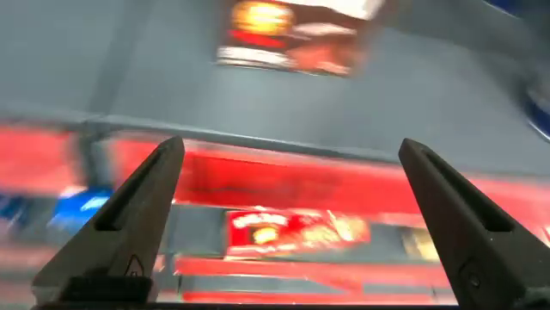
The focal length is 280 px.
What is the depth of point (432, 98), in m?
0.224
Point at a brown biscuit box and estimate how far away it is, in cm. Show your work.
Position in the image: (285, 34)
Edges: (223, 37), (362, 37)
Apparent span = 362 - 223 = 139 px
True span ≈ 8.7 cm
Depth = focal length · true span / apparent span = 280 · 8.7 / 139 = 17.5 cm
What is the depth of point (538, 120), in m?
0.232
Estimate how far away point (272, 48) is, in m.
0.179
